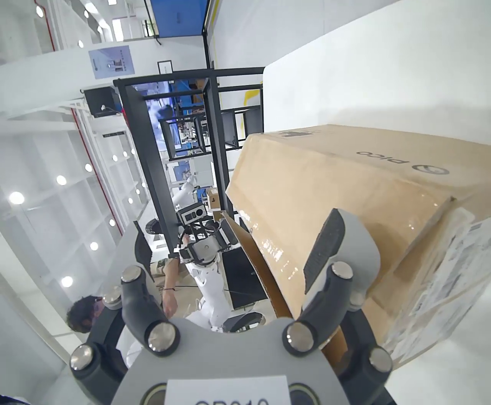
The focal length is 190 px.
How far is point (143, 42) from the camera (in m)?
2.719
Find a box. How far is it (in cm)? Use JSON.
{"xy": [420, 193], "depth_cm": 9.0}
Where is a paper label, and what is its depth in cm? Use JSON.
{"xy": [254, 390], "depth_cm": 4.7}
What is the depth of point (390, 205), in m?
0.103
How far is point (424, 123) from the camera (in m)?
0.192
